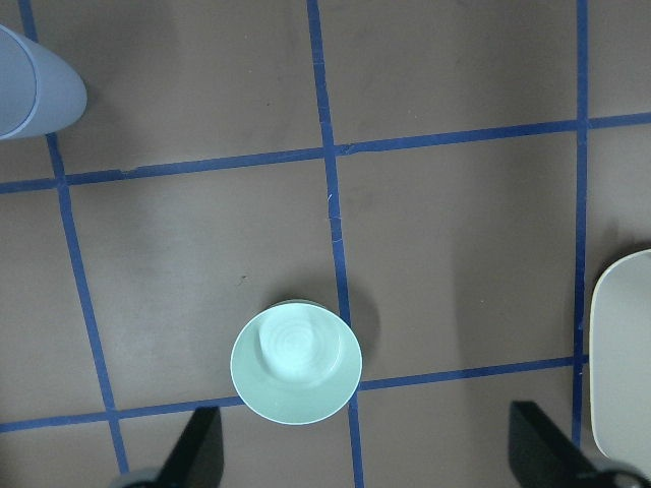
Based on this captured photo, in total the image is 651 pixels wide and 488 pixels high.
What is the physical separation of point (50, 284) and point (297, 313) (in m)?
0.235

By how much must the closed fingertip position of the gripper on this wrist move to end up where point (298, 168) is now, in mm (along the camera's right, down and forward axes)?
(-41, -127, 271)

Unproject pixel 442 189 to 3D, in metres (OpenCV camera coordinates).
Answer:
(0.104, -0.048, 0.441)

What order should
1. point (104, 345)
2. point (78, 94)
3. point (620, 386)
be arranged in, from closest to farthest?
point (78, 94) → point (104, 345) → point (620, 386)

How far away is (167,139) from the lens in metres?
0.420

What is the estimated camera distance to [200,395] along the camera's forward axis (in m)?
0.474

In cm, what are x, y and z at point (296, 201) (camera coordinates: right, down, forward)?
(-3.3, -3.6, 43.7)

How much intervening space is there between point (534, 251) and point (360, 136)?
0.204 metres

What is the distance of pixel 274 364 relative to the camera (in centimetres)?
46.8

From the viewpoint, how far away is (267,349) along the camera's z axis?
464mm

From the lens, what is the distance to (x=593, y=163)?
0.442 meters

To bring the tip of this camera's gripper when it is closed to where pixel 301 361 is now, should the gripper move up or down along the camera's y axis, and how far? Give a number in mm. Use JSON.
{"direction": "down", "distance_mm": 60}

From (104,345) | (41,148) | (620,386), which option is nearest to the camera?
(41,148)

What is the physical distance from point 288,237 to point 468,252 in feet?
0.572

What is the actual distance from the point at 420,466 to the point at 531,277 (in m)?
0.234

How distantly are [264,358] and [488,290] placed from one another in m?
0.231

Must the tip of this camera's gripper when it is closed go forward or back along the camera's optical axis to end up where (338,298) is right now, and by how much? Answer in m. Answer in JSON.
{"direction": "forward", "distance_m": 0.300}

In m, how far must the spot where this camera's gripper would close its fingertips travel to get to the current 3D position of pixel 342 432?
0.360

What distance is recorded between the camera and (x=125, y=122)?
1.363 feet

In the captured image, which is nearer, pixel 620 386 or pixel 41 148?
pixel 41 148

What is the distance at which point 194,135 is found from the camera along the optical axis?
42.0 centimetres

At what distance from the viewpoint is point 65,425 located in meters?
0.475

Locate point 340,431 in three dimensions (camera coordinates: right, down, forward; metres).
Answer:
(0.009, 0.199, 0.491)

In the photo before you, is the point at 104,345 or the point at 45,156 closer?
the point at 45,156

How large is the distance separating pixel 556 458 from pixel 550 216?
37.9 centimetres

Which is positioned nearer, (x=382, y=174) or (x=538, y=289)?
(x=382, y=174)

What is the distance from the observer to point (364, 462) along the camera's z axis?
19.69 inches
